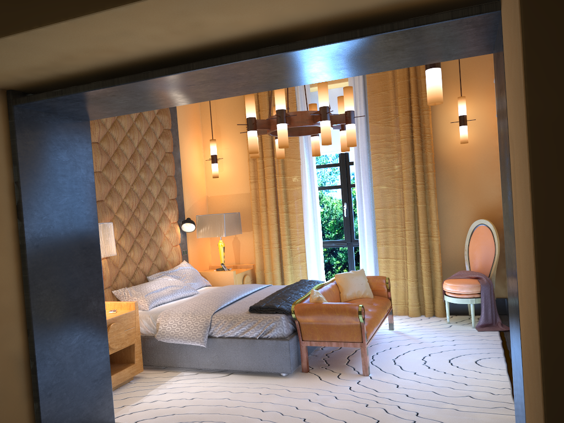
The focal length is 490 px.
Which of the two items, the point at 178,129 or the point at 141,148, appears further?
the point at 178,129

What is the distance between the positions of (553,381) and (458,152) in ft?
16.1

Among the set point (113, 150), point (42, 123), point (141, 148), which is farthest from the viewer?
point (141, 148)

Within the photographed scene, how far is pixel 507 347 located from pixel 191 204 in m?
4.21

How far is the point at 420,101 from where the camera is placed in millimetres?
5831

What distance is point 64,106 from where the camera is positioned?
277 cm

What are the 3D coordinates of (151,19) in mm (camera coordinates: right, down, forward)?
(-496, -771, 1858)

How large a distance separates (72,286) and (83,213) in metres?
0.46

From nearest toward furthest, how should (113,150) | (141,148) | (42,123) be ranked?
1. (42,123)
2. (113,150)
3. (141,148)

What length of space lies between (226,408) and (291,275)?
3.03 meters

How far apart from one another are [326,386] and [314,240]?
2.79 meters

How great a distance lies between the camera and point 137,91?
2.55 meters

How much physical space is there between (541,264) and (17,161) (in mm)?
2583

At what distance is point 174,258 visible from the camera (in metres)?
6.06

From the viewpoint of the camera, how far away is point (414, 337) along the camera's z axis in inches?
198

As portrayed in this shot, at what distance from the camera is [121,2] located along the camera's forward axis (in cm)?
172

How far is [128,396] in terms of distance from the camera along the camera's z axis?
3960 mm

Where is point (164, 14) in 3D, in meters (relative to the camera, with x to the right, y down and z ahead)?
(-0.44, -0.77, 1.83)

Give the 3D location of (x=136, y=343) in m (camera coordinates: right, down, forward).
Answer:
(-1.30, 1.09, 4.37)

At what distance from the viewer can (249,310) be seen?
4.33 m

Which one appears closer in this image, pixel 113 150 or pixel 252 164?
pixel 113 150

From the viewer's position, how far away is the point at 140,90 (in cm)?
254

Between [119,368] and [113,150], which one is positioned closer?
[119,368]
